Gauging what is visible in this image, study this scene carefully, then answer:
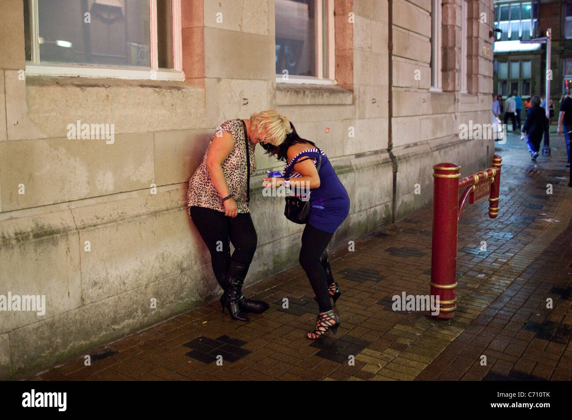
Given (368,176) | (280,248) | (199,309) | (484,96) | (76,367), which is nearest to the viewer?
(76,367)

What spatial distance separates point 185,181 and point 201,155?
0.32 m

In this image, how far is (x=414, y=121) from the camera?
1015 centimetres

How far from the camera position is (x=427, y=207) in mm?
10688

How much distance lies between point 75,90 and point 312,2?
176 inches

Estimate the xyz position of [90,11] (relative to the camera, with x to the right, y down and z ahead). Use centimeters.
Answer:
(-155, -158, 478)

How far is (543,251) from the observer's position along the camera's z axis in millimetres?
7523

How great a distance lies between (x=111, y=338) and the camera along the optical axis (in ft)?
15.2

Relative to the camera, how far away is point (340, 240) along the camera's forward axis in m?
7.74

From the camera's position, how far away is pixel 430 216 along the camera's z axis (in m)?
9.92

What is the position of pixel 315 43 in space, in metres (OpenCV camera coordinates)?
(0.39, -2.22, 8.02)

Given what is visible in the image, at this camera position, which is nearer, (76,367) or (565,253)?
(76,367)

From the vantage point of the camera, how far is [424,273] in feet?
21.6

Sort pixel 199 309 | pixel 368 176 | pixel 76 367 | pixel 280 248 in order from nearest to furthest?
pixel 76 367 → pixel 199 309 → pixel 280 248 → pixel 368 176

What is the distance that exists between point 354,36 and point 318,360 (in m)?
5.04

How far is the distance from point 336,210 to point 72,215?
6.53 feet

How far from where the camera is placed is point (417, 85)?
404 inches

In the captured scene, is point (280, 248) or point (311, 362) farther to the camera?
point (280, 248)

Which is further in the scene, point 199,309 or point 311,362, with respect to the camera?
point 199,309

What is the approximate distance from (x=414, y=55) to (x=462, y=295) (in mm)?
5415

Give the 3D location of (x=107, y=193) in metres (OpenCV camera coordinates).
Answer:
(-1.38, -0.12, 4.63)

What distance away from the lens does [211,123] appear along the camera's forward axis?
558cm

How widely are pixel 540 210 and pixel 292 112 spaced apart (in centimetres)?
568
